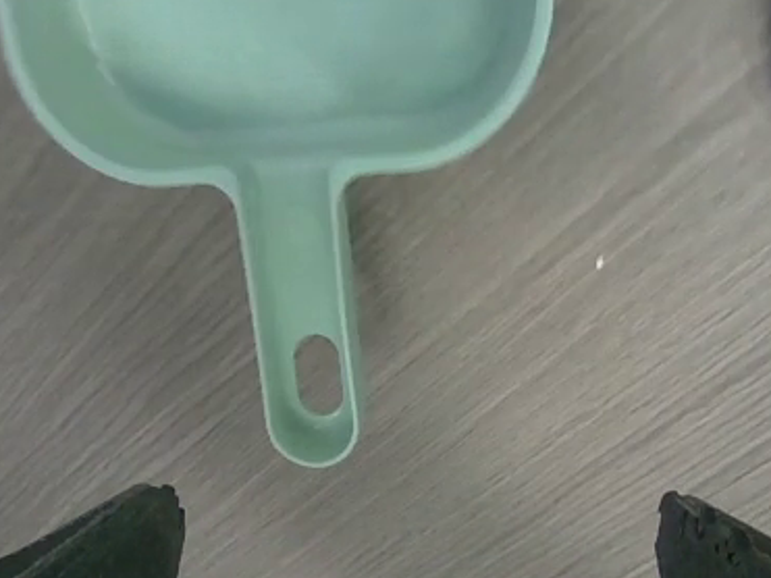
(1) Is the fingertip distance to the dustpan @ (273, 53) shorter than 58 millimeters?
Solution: no
